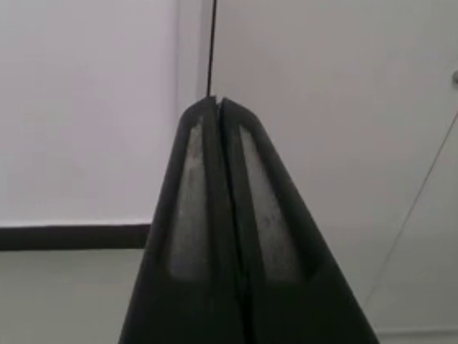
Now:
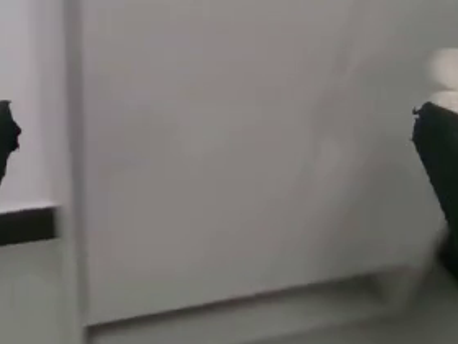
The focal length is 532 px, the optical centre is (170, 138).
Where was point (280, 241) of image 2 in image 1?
[367, 300]
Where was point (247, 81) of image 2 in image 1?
[347, 187]
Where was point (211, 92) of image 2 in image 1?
[315, 194]
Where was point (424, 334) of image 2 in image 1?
out of view
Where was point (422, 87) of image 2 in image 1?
out of view
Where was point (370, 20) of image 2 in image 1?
out of view
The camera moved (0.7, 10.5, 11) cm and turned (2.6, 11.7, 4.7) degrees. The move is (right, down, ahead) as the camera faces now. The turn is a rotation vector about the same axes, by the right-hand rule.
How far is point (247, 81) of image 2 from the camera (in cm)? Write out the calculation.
Same point in image 1: (347, 187)
Lens distortion: small
With the camera's turn undone = (347, 187) rotated by (-2.6, -11.7, -4.7) degrees = (237, 199)
Shift in y = 199 - 81 = 118 px
Pixels from centre = 199 - 138 = 61 px
Depth = (focal length × move down - pixels from centre × move ahead) / shift = (532 × 10.5 - 61 × 11) / 118 = (5586 - 671) / 118 = 4915 / 118 = 41.7 cm
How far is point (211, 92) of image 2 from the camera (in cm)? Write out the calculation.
Same point in image 1: (315, 194)
Lens distortion: small
With the camera's turn undone = (315, 194) rotated by (-2.6, -11.7, -4.7) degrees = (208, 209)
Shift in y = 209 - 92 = 117 px
Pixels from centre = 209 - 138 = 71 px
Depth = (focal length × move down - pixels from centre × move ahead) / shift = (532 × 10.5 - 71 × 11) / 117 = (5586 - 781) / 117 = 4805 / 117 = 41.1 cm
